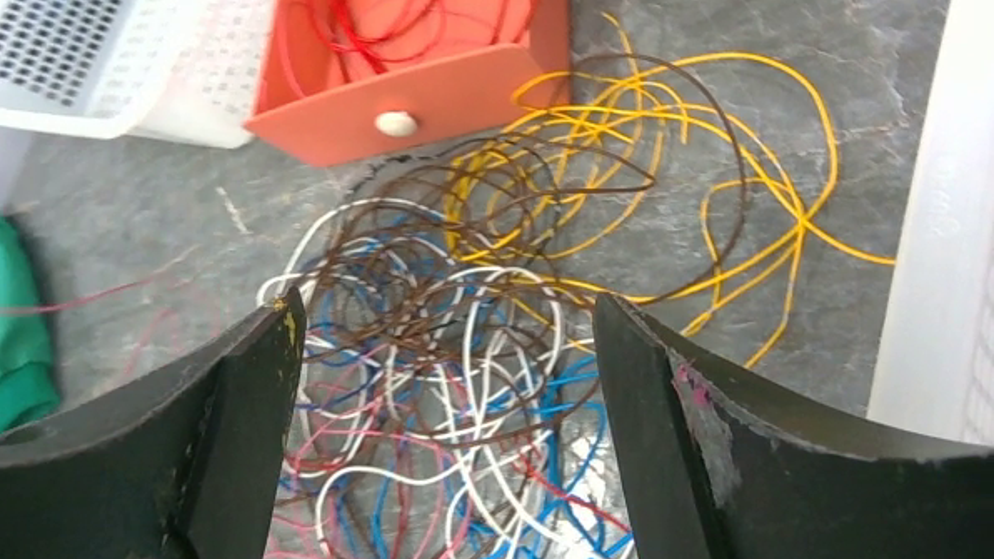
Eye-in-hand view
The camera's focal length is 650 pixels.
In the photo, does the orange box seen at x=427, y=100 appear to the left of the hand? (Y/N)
Y
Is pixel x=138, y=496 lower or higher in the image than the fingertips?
Lower.
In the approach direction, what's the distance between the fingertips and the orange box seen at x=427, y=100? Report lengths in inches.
Approximately 7 inches.
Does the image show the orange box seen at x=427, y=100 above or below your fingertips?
Above.
